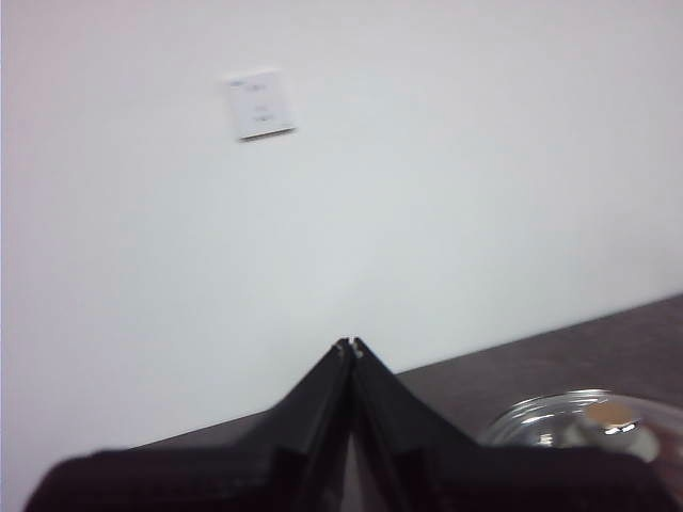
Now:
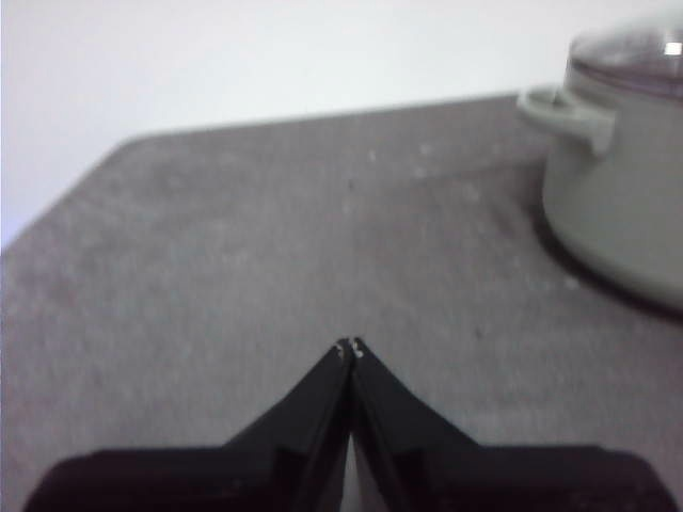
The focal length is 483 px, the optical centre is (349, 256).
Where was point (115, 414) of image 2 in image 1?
out of view
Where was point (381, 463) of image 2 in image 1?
on the gripper
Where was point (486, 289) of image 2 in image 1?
out of view
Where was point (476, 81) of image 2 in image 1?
[396, 358]
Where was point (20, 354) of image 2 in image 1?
out of view
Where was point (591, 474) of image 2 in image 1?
on the gripper
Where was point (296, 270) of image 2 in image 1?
out of view
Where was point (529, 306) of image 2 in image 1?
out of view
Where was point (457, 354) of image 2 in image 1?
out of view
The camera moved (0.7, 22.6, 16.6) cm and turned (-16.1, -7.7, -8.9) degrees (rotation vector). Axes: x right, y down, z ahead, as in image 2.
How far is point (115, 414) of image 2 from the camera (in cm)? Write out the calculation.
Same point in image 1: out of view, so can't triangulate
Estimated depth ≈ 28.3 cm
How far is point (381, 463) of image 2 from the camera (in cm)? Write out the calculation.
Same point in image 1: it moves with the camera, so can't triangulate
Estimated depth ≈ 8.3 cm
